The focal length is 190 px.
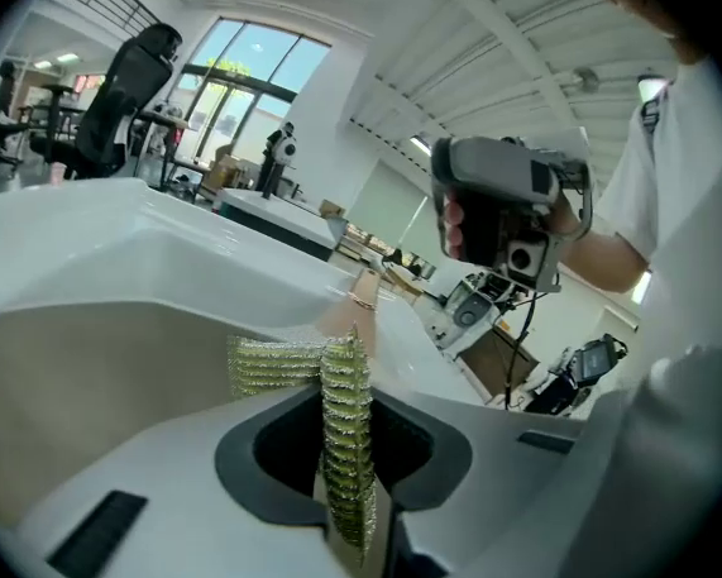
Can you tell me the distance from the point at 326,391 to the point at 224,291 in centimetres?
15.4

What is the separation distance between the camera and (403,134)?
312.6 cm

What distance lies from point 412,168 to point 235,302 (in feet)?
17.477

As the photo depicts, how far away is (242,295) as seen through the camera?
17.3cm

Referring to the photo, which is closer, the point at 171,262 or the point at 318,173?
the point at 171,262

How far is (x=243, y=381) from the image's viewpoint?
9.4 cm

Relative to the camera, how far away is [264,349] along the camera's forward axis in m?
0.098

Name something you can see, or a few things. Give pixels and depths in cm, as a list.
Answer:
- scrubber [345, 433]: 7.7 cm

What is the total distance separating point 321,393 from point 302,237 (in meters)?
0.587

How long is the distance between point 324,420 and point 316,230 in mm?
632

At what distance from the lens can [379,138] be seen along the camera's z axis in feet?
12.202

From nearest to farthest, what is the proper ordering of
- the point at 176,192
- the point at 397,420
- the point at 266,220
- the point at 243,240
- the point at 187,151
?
the point at 397,420 < the point at 243,240 < the point at 266,220 < the point at 176,192 < the point at 187,151

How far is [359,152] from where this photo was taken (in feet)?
12.419

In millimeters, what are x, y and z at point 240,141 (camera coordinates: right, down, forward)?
(-2585, -3316, 3078)

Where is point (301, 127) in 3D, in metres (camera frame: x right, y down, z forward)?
(-1.183, -3.442, 3.168)

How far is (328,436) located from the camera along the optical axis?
0.259 feet

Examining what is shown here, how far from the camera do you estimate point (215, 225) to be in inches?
7.31

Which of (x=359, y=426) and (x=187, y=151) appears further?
(x=187, y=151)
